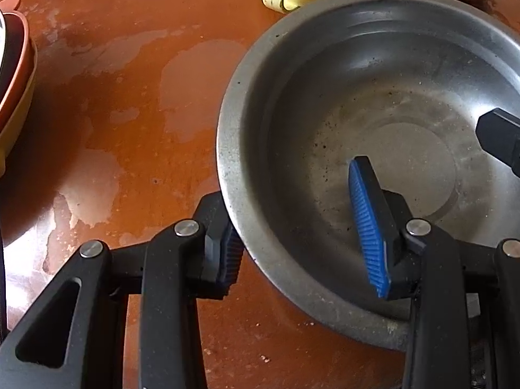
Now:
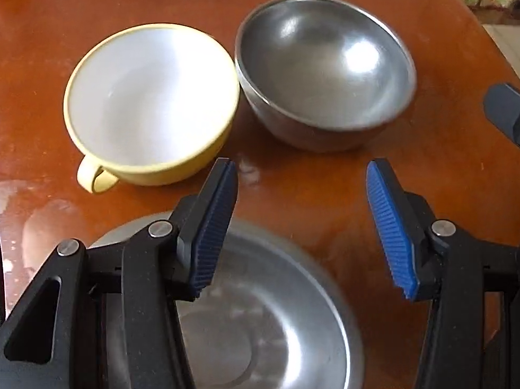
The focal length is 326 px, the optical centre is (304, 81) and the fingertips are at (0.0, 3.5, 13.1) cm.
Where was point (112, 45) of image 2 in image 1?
out of view
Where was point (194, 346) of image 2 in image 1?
[392, 167]
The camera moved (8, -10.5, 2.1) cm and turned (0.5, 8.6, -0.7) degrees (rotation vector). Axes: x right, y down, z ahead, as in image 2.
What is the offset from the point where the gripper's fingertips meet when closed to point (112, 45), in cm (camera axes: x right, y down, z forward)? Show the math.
Same point in image 1: out of view, so can't triangulate
Depth ≈ 19.8 cm
Right of the camera ≈ -13.4 cm
Down from the camera ≈ -2.5 cm
Offset = (right, down, depth) - fingertips = (-13.4, -2.5, 19.8) - (0.0, 3.5, 13.1) = (-13.4, -6.0, 6.7) cm
Between the fingers? no
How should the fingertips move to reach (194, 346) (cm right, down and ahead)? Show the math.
Same point in image 1: (392, 167)
Lens distortion: too large to triangulate
Depth ≈ 12.8 cm
Right of the camera ≈ -6.1 cm
Down from the camera ≈ 14.7 cm
Offset = (right, down, depth) - fingertips = (-6.1, 14.7, 12.8) - (0.0, 3.5, 13.1) = (-6.1, 11.2, -0.3) cm
Between the fingers? no
